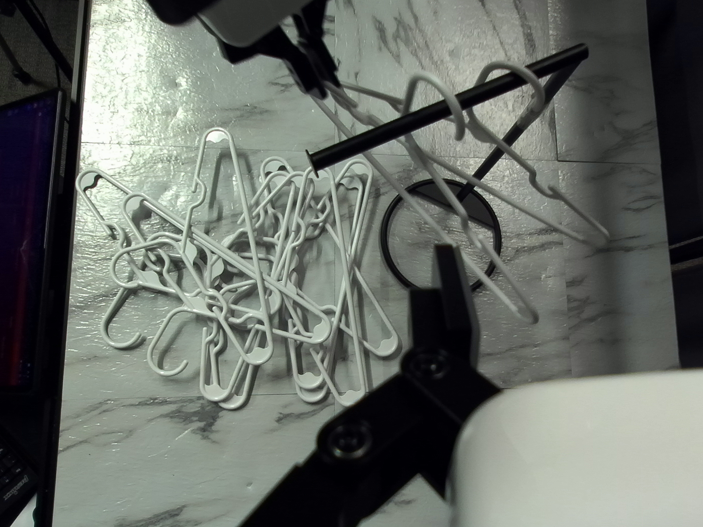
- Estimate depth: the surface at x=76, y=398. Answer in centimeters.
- 60.9 centimeters.
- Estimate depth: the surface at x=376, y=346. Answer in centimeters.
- 64.4 centimeters.
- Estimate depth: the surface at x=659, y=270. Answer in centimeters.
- 69.1 centimeters.
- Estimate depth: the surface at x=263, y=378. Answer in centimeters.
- 62.9 centimeters.
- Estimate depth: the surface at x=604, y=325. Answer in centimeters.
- 67.2 centimeters.
